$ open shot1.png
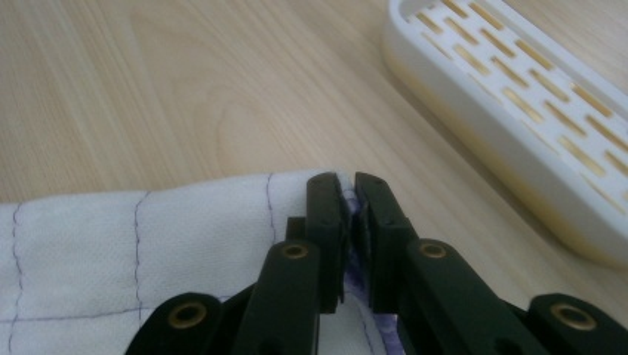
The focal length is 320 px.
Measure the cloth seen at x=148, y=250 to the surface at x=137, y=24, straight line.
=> 13.7 centimetres.
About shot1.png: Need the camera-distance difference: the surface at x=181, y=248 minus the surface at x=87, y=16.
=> -6.6 centimetres.
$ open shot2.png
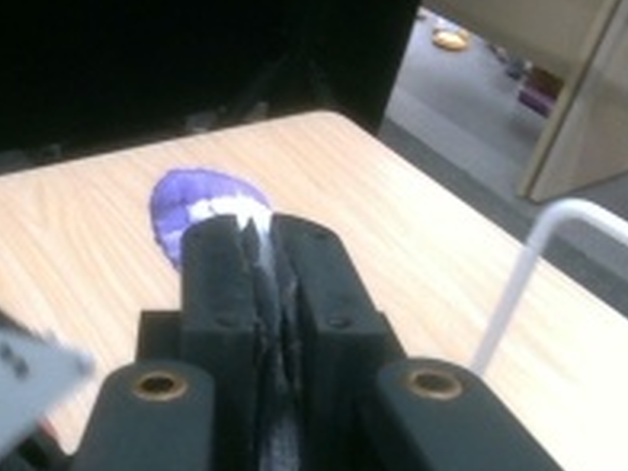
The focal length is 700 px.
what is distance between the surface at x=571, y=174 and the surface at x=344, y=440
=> 197.4 centimetres.
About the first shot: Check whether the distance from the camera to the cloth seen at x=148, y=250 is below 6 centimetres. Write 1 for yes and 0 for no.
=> 0
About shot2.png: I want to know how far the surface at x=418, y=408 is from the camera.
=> 6.9 centimetres.
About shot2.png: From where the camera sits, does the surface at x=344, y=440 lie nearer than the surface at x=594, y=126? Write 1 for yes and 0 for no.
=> 1
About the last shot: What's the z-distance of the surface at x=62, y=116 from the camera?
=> 133.4 centimetres.
